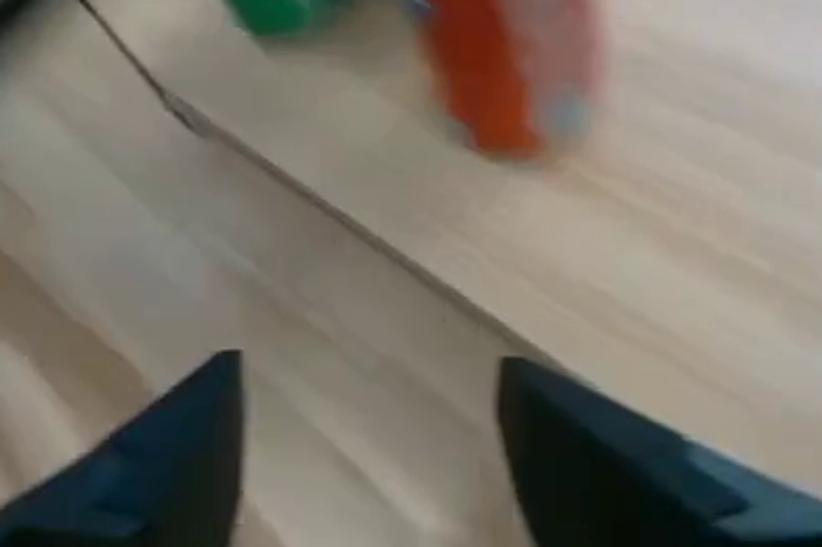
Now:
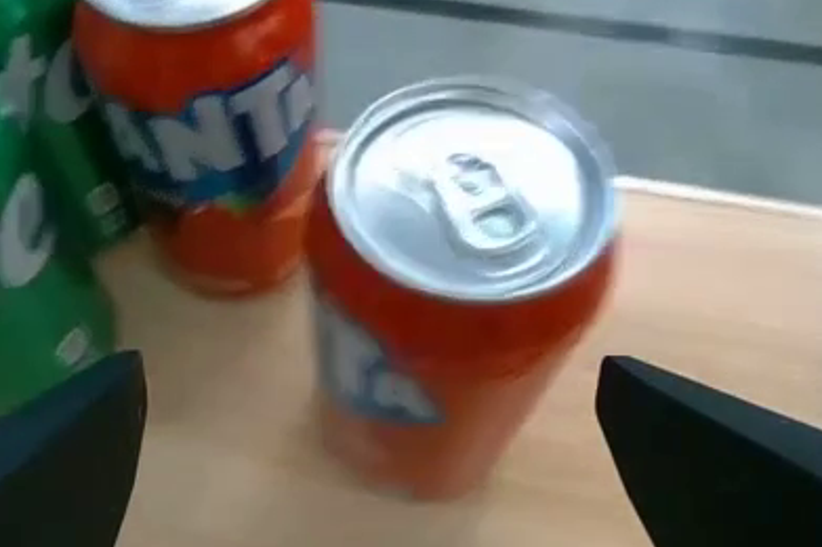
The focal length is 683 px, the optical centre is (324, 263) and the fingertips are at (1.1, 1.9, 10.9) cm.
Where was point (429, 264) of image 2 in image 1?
out of view
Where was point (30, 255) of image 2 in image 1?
out of view
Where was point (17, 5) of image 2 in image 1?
out of view
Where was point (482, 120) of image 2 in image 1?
out of view
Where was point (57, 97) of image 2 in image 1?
out of view
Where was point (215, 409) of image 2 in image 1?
[387, 67]
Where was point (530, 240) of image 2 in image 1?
out of view
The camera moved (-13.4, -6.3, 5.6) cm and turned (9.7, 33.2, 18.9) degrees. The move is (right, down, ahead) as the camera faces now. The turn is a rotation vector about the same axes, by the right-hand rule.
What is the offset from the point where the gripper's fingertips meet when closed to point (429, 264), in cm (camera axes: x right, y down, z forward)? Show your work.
Match in image 1: out of view, so can't triangulate
Estimated depth ≈ 12.4 cm
Right of the camera = (x − centre x) × depth ÷ focal length = (429 − 324) × 12.4 ÷ 683 = 1.9 cm
Down from the camera = (y − centre y) × depth ÷ focal length = (264 − 263) × 12.4 ÷ 683 = 0.0 cm
Offset = (right, down, depth) − fingertips = (1.9, 0.0, 12.4) − (1.1, 1.9, 10.9) = (0.8, -1.9, 1.5) cm
Is that point where the fingertips would close? no
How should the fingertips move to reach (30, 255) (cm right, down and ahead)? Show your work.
Match in image 1: out of view, so can't triangulate
Estimated depth ≈ 17.5 cm
Right of the camera = (x − centre x) × depth ÷ focal length = (30 − 324) × 17.5 ÷ 683 = -7.5 cm
Down from the camera = (y − centre y) × depth ÷ focal length = (255 − 263) × 17.5 ÷ 683 = -0.2 cm
Offset = (right, down, depth) − fingertips = (-7.5, -0.2, 17.5) − (1.1, 1.9, 10.9) = (-8.6, -2.1, 6.6) cm
Is that point where the fingertips would close? no
